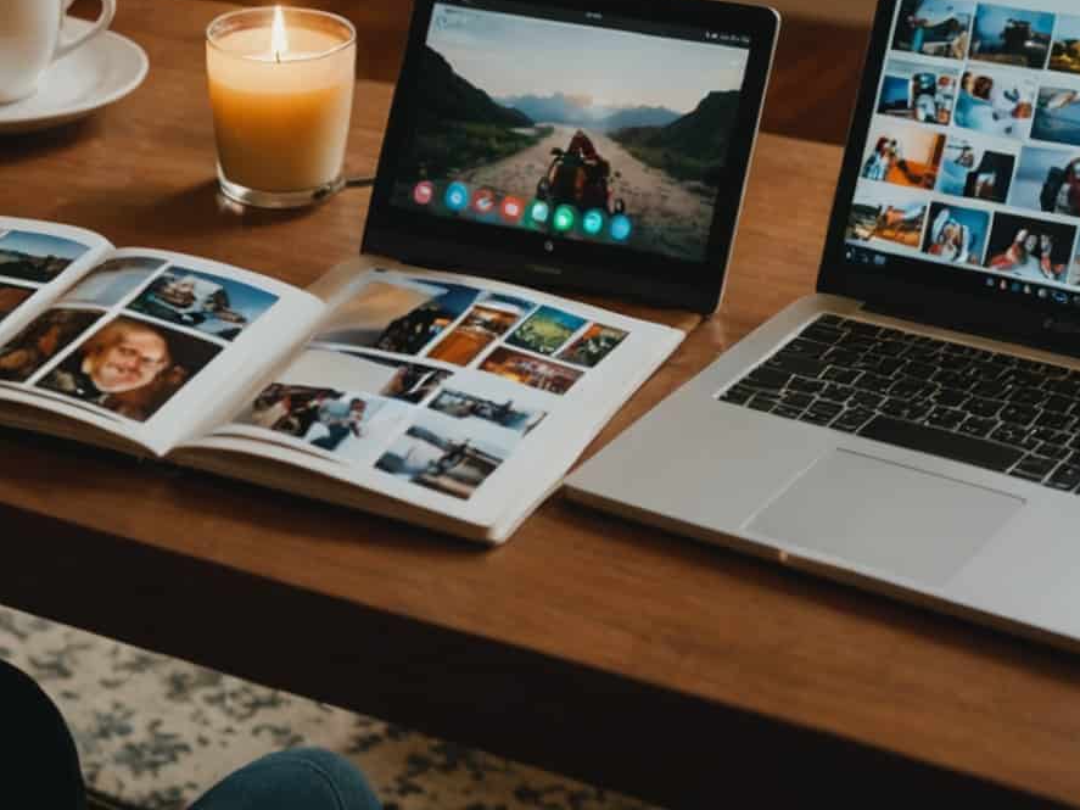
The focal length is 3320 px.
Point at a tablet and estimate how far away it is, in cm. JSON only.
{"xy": [570, 135], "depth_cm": 193.4}
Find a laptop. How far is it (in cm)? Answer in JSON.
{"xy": [1056, 288], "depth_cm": 183.0}
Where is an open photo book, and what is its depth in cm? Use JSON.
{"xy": [219, 358], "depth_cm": 180.9}
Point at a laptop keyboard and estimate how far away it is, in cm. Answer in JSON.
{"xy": [1012, 413], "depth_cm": 176.0}
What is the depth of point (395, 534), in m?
1.677
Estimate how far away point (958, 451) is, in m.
1.722
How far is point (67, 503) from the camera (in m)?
1.706
